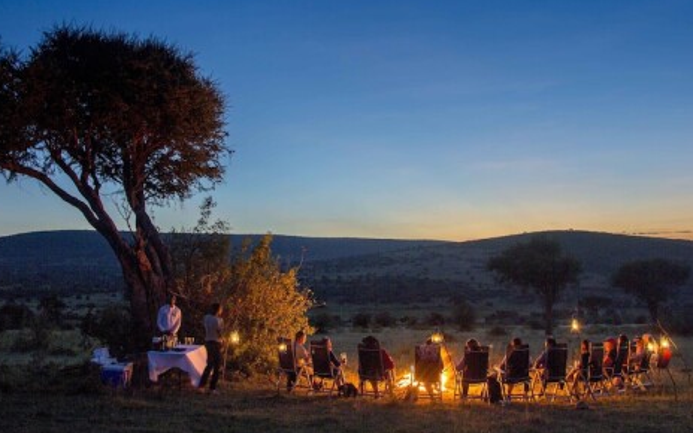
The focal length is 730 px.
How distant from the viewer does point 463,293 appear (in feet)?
230

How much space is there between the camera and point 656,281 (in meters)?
46.0

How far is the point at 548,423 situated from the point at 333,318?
29382mm

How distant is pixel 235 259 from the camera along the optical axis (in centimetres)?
1781

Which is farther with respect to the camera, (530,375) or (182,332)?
(182,332)

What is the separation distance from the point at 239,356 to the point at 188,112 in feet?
18.7

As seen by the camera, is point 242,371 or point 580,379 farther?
point 242,371

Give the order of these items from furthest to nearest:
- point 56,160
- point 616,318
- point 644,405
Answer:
point 616,318
point 56,160
point 644,405

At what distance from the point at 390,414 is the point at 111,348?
24.5 ft

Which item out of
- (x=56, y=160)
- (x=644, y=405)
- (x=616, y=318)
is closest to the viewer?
(x=644, y=405)

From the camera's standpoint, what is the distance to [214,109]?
56.6 ft

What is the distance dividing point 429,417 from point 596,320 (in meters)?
37.0

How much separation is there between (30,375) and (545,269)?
33.9m

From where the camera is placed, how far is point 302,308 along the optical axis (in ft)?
58.4

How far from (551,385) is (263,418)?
6968mm

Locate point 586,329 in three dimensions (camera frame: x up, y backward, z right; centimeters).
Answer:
(-566, -3720, 1207)

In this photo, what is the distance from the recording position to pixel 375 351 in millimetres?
13637

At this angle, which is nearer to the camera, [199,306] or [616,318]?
[199,306]

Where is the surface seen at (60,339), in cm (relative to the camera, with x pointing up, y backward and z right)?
(-442, -2631, -1028)

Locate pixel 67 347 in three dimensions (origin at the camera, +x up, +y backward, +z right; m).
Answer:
(-4.23, -23.77, -9.04)

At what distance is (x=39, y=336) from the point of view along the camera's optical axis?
23072 mm

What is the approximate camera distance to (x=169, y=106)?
52.3ft

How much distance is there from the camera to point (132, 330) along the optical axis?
52.6 feet
